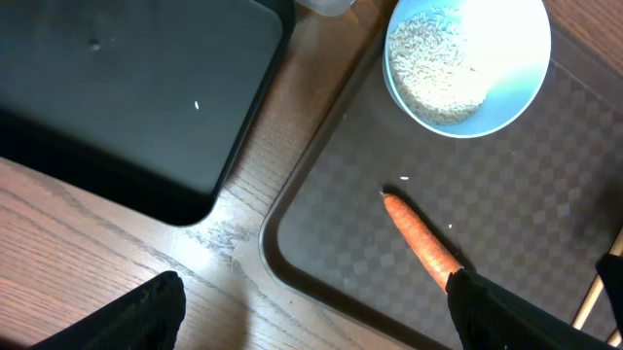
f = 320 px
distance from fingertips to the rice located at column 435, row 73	21 cm
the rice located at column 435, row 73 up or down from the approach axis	Up
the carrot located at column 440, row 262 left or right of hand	Right
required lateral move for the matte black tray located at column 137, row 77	Left
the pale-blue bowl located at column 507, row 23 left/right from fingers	Right 15 cm
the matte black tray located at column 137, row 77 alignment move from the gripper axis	Left 14 cm, up 3 cm
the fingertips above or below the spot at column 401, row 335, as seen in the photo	Above
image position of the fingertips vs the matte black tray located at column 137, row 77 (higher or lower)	Lower
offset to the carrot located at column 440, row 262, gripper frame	Right 11 cm, down 11 cm, forward 14 cm
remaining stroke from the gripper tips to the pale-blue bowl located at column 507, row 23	19 cm
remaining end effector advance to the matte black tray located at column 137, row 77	18 cm
